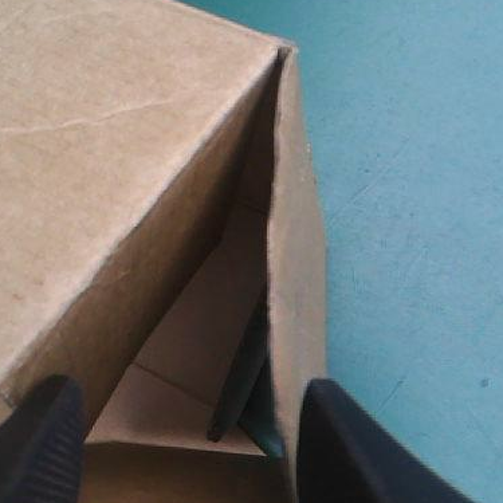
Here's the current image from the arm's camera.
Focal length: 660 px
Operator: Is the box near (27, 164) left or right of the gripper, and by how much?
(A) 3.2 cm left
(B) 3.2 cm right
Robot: (A) 3.2 cm left
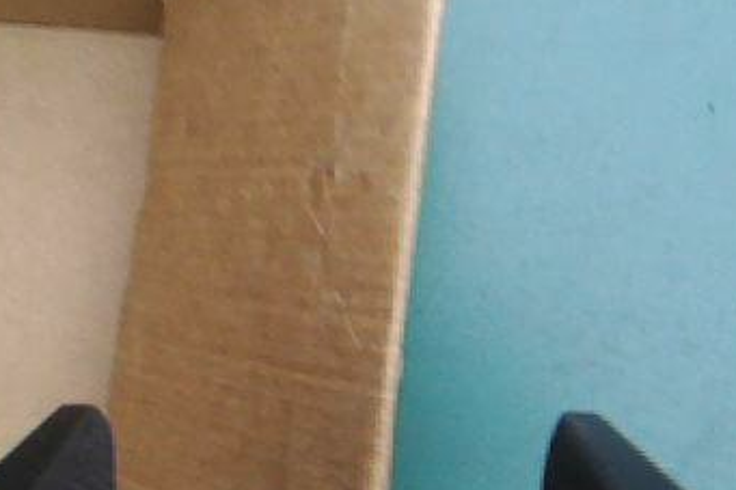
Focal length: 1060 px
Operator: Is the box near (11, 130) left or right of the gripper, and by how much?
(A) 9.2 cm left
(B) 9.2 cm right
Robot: (A) 9.2 cm left
